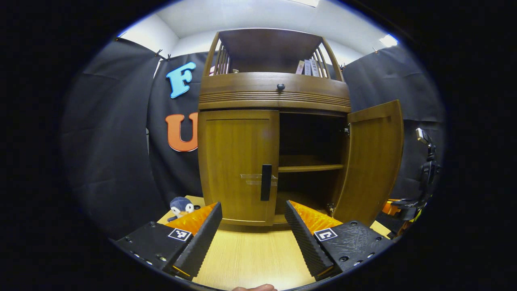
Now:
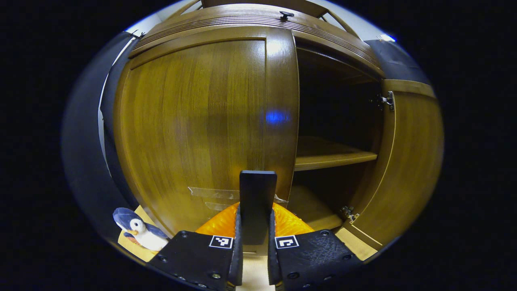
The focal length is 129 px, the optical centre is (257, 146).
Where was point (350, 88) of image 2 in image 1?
[331, 120]
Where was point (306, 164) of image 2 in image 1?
[292, 167]
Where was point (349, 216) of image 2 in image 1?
[333, 207]
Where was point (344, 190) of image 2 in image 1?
[330, 189]
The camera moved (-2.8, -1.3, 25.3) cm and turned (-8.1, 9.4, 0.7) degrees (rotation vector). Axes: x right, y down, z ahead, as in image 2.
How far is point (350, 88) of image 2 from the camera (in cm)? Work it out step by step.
In image 1: (331, 120)
Lens distortion: too large to triangulate
Depth by eye: about 26.7 cm
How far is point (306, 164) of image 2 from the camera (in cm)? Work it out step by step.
In image 1: (292, 167)
Lens distortion: small
Corrected for the turn = (292, 167) rotated by (8.1, -9.4, -0.7) degrees = (270, 148)
Disparity in x = 270 - 306 = -36 px
Pixels from centre = 270 - 257 = 13 px
Depth = (focal length * move right - pixels from centre * move ahead) / disparity = (129 * (-2.8) - 13 * 25.3) / (-36) = (-361.2 - 328.9) / (-36) = -690.1 / (-36) = 19.2 cm
